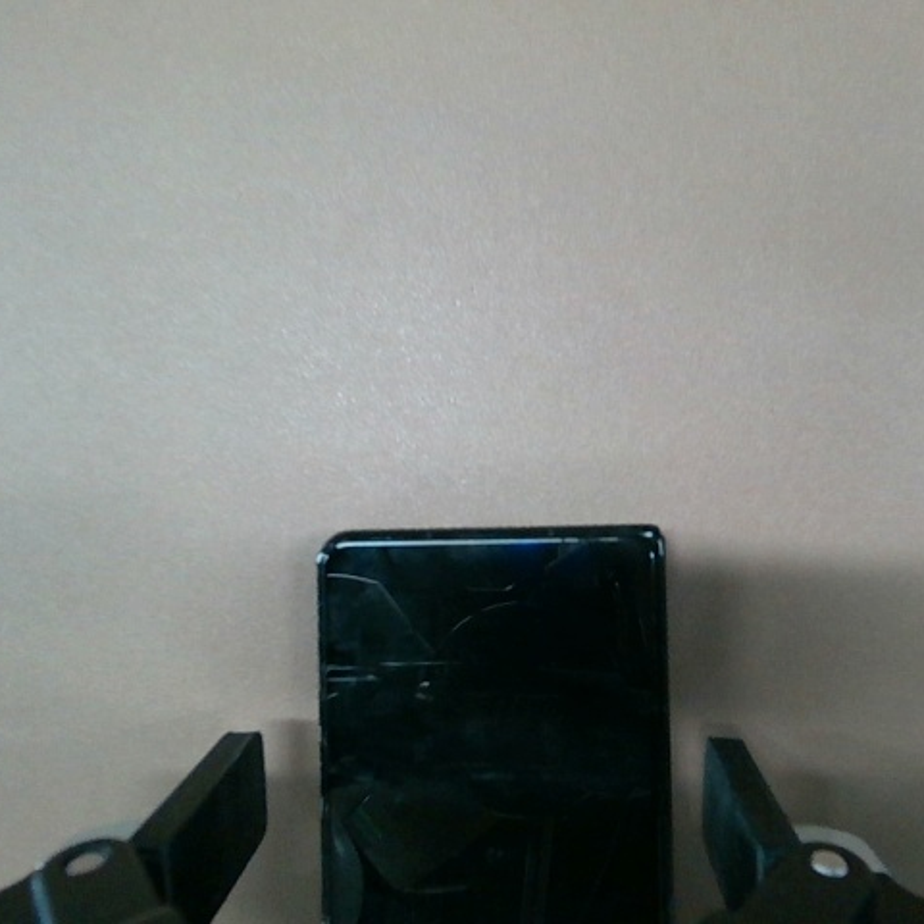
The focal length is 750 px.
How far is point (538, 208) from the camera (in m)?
0.158
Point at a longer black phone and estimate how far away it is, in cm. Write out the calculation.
Position in the image: (495, 682)
Edge pixels: (323, 730), (667, 724)
Span in pixels = √((667 − 323)² + (730 − 724)²) = 344 px
True span ≈ 6.4 cm
Distance = focal length × true span ÷ span in pixels = 750 × 6.4 ÷ 344 = 14.0 cm
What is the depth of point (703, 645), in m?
0.157
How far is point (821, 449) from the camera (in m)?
0.157
